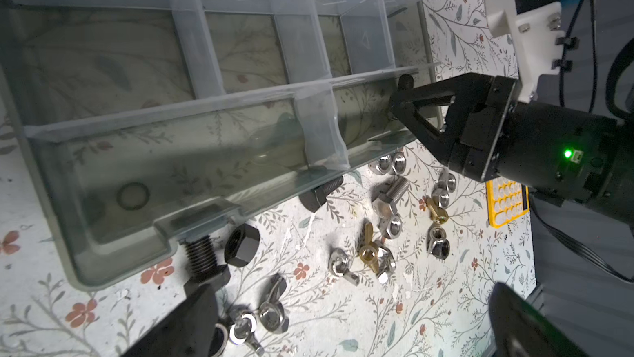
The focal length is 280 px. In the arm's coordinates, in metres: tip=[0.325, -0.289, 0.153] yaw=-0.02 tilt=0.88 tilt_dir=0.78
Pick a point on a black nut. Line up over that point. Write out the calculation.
Black nut: pixel (242, 246)
Where the gripper would land: (230, 238)
Gap right in the image ≈ 0.003 m
Gap up in the image ≈ -0.004 m
Image right, in the arm's axes = (cos(yaw), sin(yaw)) = (cos(-0.02), sin(-0.02)) = (1.000, -0.020)
Image up, in the arm's axes = (-sin(yaw), cos(yaw)) = (0.020, 1.000)
Move = gap right × image right + gap up × image up = 0.003 × (1.000, -0.020) + (-0.004) × (0.020, 1.000) = (0.003, -0.004) m
Target = tip + move = (0.325, -0.289) + (0.003, -0.004) = (0.328, -0.293) m
Length of the move = √(0.003² + (-0.004)²) = 0.005 m
Lined up already (within 0.02 m)? 0.005 < 0.02, so yes
